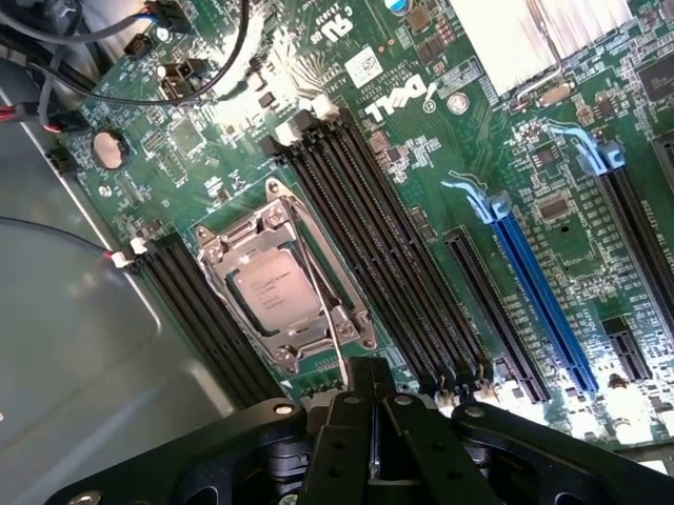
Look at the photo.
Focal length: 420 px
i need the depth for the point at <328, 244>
Looks like 208 mm.
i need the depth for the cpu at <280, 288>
Looks like 219 mm.
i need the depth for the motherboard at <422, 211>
Looks like 186 mm.
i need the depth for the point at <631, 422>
Looks like 189 mm.
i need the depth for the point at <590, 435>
Looks like 198 mm.
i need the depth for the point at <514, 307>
Looks like 188 mm.
